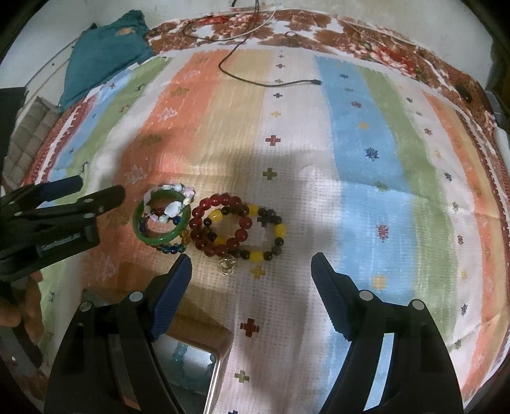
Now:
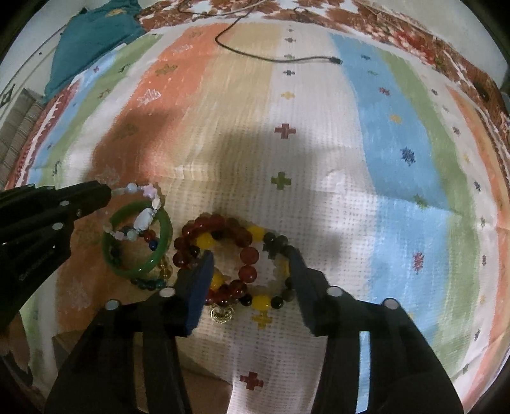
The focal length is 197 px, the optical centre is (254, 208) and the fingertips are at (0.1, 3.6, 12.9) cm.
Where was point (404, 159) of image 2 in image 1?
[368, 156]
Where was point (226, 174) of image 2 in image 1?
[230, 170]
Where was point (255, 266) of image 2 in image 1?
[248, 230]
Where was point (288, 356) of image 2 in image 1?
[278, 302]
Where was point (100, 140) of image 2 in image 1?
[127, 146]
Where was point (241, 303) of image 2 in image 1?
[241, 257]
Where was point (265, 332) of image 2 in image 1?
[260, 282]
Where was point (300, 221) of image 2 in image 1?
[283, 200]
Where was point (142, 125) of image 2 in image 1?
[163, 136]
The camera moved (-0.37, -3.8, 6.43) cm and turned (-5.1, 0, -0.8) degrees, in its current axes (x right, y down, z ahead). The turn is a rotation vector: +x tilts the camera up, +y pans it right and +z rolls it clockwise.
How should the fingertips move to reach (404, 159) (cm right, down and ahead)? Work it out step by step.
Same point in image 1: (368, 156)
Lens distortion: too large to triangulate
Depth ≈ 16.4 cm
Right of the camera ≈ 16.6 cm
Down from the camera ≈ -5.4 cm
From the fingertips = (right, down, depth) - fingertips = (16.6, -5.4, 16.4) - (0.1, 3.6, 12.9) = (16.5, -9.0, 3.5) cm
Between the fingers? no
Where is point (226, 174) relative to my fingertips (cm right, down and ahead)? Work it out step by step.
Same point in image 1: (230, 170)
Lens distortion: small
Corrected for the turn = (230, 170) rotated by (5.1, 0, 0.8) degrees = (230, 151)
Parallax in y = 151 - 174 = -23 px
Pixels from centre = 151 - 208 = -57 px
Depth = (focal length * move down - pixels from centre * move ahead) / parallax = (197 * (-3.8) - (-57) * 6.43) / (-23) = (-748.6 - (-366.51)) / (-23) = -382.09 / (-23) = 16.6 cm
Right of the camera = (x - centre x) * depth / focal length = (226 - 254) * 16.6 / 197 = -2.4 cm
Down from the camera = (y - centre y) * depth / focal length = (174 - 208) * 16.6 / 197 = -2.9 cm
From the fingertips = (right, down, depth) - fingertips = (-2.4, -2.9, 16.6) - (0.1, 3.6, 12.9) = (-2.5, -6.5, 3.7) cm
Between the fingers? no
